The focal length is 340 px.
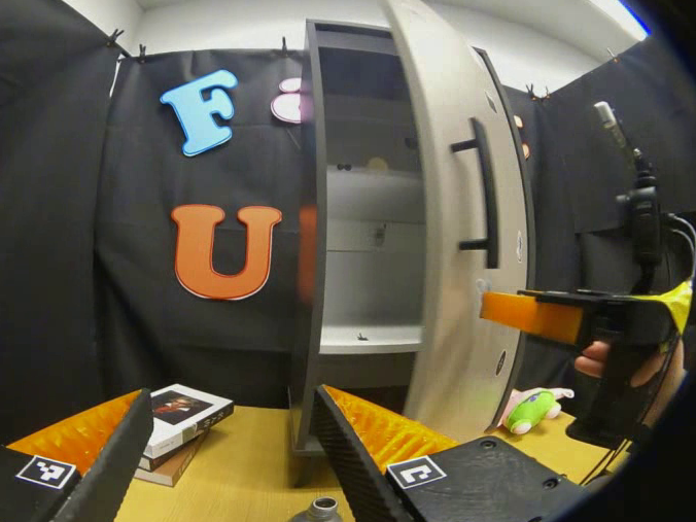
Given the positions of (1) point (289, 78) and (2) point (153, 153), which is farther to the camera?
(1) point (289, 78)

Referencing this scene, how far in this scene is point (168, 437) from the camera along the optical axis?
397 millimetres

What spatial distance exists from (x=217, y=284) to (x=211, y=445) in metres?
0.46

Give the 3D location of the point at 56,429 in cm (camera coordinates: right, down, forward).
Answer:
(-9.7, 7.5, 6.9)

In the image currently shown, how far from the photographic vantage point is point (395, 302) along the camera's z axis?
71.8 centimetres

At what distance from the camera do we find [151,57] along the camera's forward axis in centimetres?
80.6

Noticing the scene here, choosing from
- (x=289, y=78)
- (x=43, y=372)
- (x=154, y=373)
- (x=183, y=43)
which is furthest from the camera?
(x=183, y=43)

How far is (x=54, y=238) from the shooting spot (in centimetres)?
55.1

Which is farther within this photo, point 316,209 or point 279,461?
point 279,461

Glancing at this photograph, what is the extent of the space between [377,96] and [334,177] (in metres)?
0.27

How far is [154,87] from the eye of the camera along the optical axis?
80.4 centimetres

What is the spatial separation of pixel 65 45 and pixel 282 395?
4.264ft

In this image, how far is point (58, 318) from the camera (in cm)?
55.7

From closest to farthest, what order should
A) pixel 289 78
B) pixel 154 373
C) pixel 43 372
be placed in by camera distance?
pixel 43 372 < pixel 154 373 < pixel 289 78

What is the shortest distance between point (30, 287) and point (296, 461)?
735 mm

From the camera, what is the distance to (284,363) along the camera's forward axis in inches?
32.05

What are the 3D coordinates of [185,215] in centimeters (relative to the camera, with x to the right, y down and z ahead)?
(-42.7, -13.8, 79.1)

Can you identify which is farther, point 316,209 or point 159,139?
point 159,139

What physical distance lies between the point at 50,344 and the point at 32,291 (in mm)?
162

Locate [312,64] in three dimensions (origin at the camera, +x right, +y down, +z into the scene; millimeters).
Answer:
(-31, -353, 441)

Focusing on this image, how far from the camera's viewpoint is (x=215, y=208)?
2.667 ft

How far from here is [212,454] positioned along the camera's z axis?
1.695ft

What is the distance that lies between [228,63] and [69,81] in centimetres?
54.5
